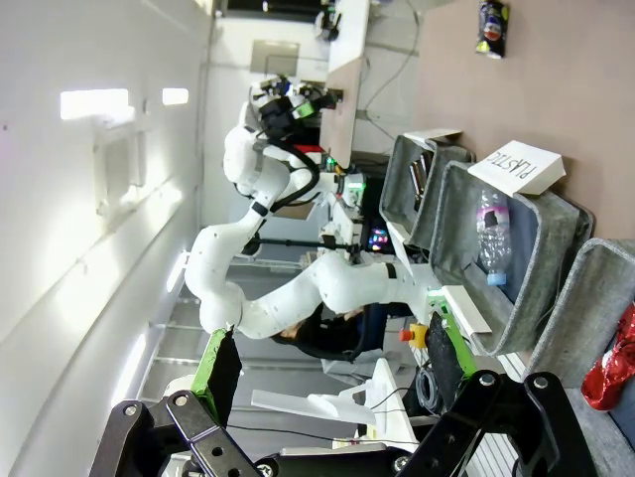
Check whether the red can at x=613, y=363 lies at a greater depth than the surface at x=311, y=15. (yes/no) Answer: No
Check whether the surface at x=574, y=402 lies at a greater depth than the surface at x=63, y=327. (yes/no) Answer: No
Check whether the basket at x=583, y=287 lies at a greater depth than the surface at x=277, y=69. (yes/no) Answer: No
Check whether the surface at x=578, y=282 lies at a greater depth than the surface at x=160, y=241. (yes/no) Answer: No
